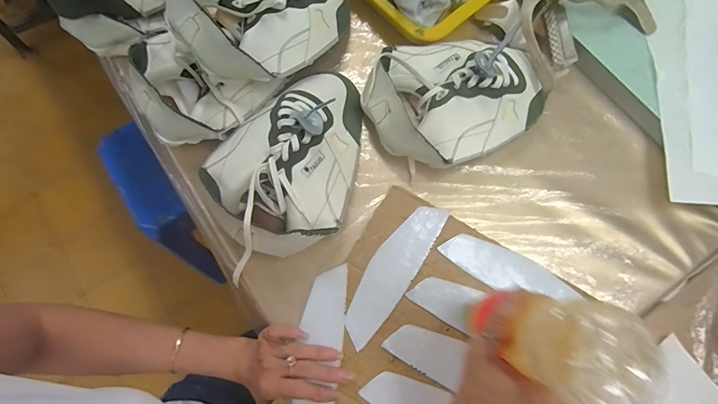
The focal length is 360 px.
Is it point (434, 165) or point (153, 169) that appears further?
point (153, 169)

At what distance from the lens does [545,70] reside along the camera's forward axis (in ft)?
1.406

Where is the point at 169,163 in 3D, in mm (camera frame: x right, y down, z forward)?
(-238, -49, 448)

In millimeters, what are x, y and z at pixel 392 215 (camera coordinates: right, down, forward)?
(40, 16, 427)

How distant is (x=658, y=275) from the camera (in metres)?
0.407

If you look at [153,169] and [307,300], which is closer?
[307,300]

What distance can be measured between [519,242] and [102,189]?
1254 millimetres

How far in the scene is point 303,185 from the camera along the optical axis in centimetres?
39.6

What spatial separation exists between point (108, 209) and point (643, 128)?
137.4cm

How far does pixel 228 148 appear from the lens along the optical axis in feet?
1.380

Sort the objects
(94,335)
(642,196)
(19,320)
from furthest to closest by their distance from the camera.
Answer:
(642,196)
(94,335)
(19,320)

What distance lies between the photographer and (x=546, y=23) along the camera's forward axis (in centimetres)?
47.4

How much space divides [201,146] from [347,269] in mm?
236

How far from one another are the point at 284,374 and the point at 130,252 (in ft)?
3.409

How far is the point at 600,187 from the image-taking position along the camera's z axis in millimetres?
443

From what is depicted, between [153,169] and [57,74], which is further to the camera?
[57,74]

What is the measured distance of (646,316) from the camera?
0.403 metres

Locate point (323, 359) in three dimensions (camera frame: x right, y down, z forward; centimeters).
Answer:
(-3.7, 16.5, 37.2)

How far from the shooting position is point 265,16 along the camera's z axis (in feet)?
1.409

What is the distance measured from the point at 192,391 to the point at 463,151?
467mm

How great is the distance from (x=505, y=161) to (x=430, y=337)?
238 mm

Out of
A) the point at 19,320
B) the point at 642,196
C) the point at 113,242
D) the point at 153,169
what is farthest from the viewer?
the point at 113,242

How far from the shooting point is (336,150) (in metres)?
0.425
